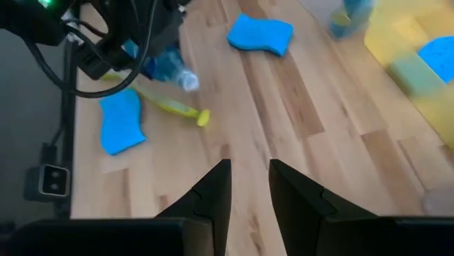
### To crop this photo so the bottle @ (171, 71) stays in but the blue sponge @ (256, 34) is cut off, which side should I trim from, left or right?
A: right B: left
A: right

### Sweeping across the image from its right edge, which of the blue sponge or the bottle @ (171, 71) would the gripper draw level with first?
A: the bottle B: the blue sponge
B: the blue sponge

